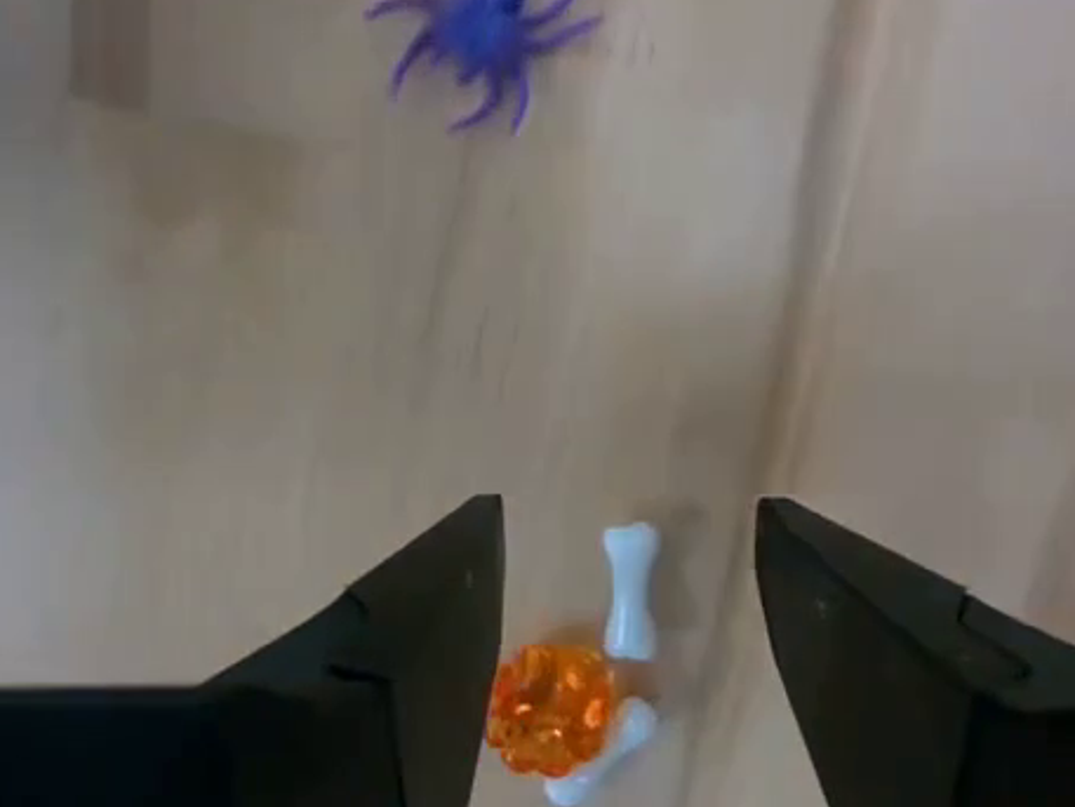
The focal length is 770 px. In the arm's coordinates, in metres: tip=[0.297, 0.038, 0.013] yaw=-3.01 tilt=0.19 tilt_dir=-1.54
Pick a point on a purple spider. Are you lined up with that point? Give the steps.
Purple spider: pixel (490, 22)
Going straight down, the gripper lands at: (620, 486)
Offset right in the image ~ -0.020 m
Offset up in the image ~ 0.074 m
Image right, in the arm's axes = (cos(yaw), sin(yaw)) = (cos(-3.01), sin(-3.01)) = (-0.991, -0.131)
Image up, in the arm's axes = (-sin(yaw), cos(yaw)) = (0.131, -0.991)
Move = offset right * image right + offset up * image up = -0.020 * (-0.991, -0.131) + 0.074 * (0.131, -0.991) = (0.030, -0.071) m
Goal = tip + move = (0.297, 0.038) + (0.030, -0.071) = (0.327, -0.033) m
Distance to move = sqrt(0.030**2 + (-0.071)**2) = 0.077 m
Lined up (within 0.02 m)? 0.077 >= 0.02, so no
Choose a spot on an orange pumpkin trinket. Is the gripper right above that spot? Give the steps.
Orange pumpkin trinket: pixel (551, 702)
Going straight down, the gripper lands at: (620, 486)
Offset right in the image ~ -0.012 m
Offset up in the image ~ -0.038 m
Image right, in the arm's axes = (cos(yaw), sin(yaw)) = (cos(-3.01), sin(-3.01)) = (-0.991, -0.131)
Image up, in the arm's axes = (-sin(yaw), cos(yaw)) = (0.131, -0.991)
Move = offset right * image right + offset up * image up = -0.012 * (-0.991, -0.131) + (-0.038) * (0.131, -0.991) = (0.007, 0.039) m
Goal = tip + move = (0.297, 0.038) + (0.007, 0.039) = (0.304, 0.077) m
Distance to move = sqrt(0.007**2 + 0.039**2) = 0.040 m
Lined up (within 0.02 m)? 0.040 >= 0.02, so no
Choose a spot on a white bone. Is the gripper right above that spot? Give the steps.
White bone: pixel (629, 589)
Going straight down, the gripper lands at: (620, 486)
Offset right in the image ~ 0.001 m
Offset up in the image ~ -0.019 m
Image right, in the arm's axes = (cos(yaw), sin(yaw)) = (cos(-3.01), sin(-3.01)) = (-0.991, -0.131)
Image up, in the arm's axes = (-sin(yaw), cos(yaw)) = (0.131, -0.991)
Move = offset right * image right + offset up * image up = 0.001 * (-0.991, -0.131) + (-0.019) * (0.131, -0.991) = (-0.003, 0.019) m
Goal = tip + move = (0.297, 0.038) + (-0.003, 0.019) = (0.294, 0.057) m
Distance to move = sqrt((-0.003)**2 + 0.019**2) = 0.019 m
Lined up (within 0.02 m)? 0.019 < 0.02, so yes
